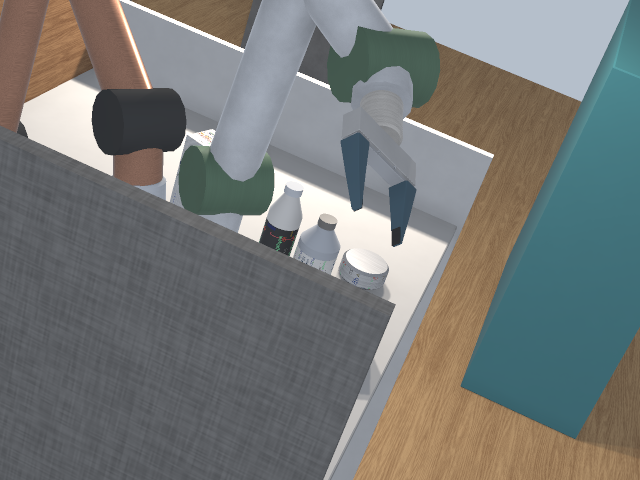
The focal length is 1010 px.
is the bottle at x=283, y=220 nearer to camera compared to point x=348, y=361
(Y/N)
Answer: N.
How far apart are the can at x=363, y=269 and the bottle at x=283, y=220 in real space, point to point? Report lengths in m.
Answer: 0.19 m.
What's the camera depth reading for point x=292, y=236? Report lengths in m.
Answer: 1.66 m.
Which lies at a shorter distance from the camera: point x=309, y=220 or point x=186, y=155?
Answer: Point x=186, y=155.
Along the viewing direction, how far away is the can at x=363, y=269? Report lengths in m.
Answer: 1.75 m.
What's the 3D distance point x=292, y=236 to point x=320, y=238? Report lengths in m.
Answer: 0.06 m.
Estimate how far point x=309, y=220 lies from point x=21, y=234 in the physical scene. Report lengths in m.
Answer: 1.05 m.
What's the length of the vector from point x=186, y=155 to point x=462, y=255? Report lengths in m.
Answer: 2.39 m.
